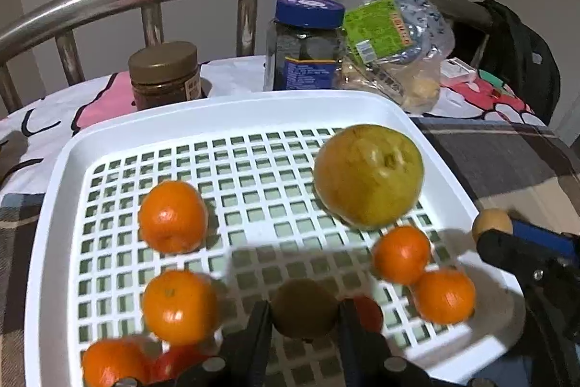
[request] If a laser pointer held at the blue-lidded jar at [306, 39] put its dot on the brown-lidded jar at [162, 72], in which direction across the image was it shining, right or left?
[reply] left
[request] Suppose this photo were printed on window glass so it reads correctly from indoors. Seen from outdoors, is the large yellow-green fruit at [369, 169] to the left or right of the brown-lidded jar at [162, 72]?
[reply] left
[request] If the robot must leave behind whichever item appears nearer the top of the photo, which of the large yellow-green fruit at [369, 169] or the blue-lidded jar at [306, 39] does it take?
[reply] the large yellow-green fruit
